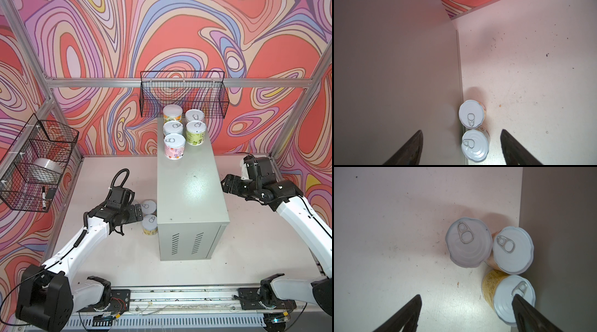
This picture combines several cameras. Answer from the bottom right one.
Q: Estimate the vertical offset, in the end effector's frame, from the end-effector axis to the orange-labelled can located at <512, 250>.
A: Up: 1.5 centimetres.
Q: fingertips to the orange-labelled can located at <512, 250>, forward component along the tool axis only?
A: 7.3 centimetres.
Q: What is the lateral distance, with direction, from the gripper tips to the yellow-labelled can located at <503, 292>?
A: Right: 6.0 centimetres.
Q: Move the end effector until it points at the lone can located at <469, 242> — how far in each direction, sideways and vertical?
A: Right: 0.6 centimetres, then up: 3.0 centimetres.
Q: By how much should the gripper move forward to bring its tips level with the yellow-labelled can located at <503, 292>?
A: 4.1 centimetres.
Q: My fingers vs the orange-labelled can located at <512, 250>: how far apart, left to right?
A: Right: 7.9 centimetres.
